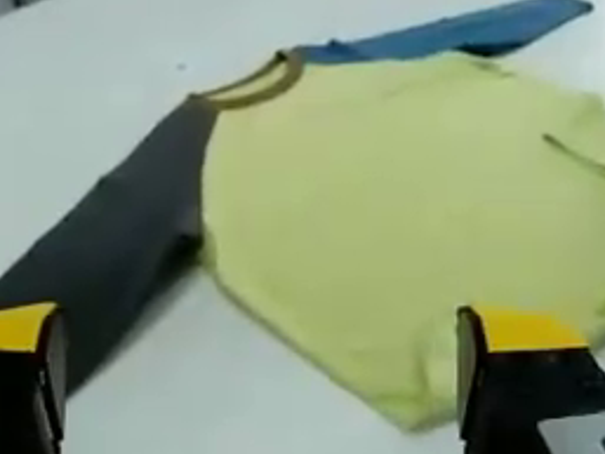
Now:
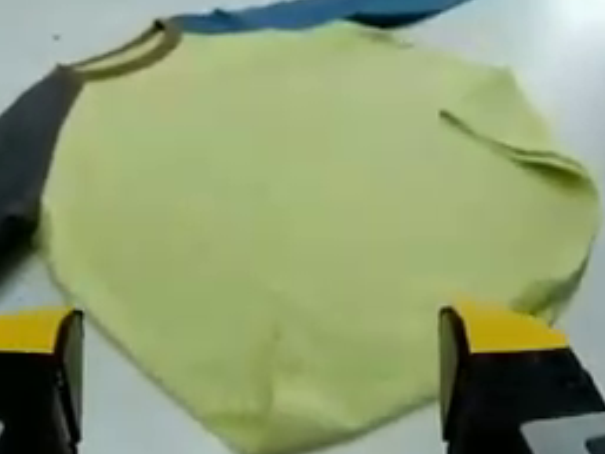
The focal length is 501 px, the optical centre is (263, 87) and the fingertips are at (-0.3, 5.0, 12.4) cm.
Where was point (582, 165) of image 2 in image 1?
out of view
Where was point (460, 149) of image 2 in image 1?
[561, 168]
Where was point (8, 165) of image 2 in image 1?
[161, 188]
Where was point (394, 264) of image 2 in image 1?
[513, 269]
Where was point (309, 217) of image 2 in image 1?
[441, 230]
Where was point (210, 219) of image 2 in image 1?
[357, 234]
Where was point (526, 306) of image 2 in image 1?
out of view
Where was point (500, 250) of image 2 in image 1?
[598, 257]
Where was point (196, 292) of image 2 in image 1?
[353, 295]
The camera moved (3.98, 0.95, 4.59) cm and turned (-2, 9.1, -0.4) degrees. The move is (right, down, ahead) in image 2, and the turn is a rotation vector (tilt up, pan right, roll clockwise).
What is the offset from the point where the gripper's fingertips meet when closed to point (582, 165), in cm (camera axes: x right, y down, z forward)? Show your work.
Same point in image 1: out of view, so can't triangulate
Estimated depth ≈ 27.1 cm
Right of the camera ≈ 20.4 cm
Down from the camera ≈ 5.0 cm
Offset = (right, down, depth) - fingertips = (20.4, 5.0, 27.1) - (-0.3, 5.0, 12.4) = (20.7, 0.0, 14.7) cm
Between the fingers? no
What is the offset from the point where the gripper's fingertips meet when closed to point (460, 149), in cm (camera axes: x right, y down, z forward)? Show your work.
Same point in image 1: (561, 168)
Lens distortion: too large to triangulate
Estimated depth ≈ 31.5 cm
Right of the camera ≈ 13.1 cm
Down from the camera ≈ 4.1 cm
Offset = (right, down, depth) - fingertips = (13.1, 4.1, 31.5) - (-0.3, 5.0, 12.4) = (13.4, -0.9, 19.1) cm
Between the fingers? no
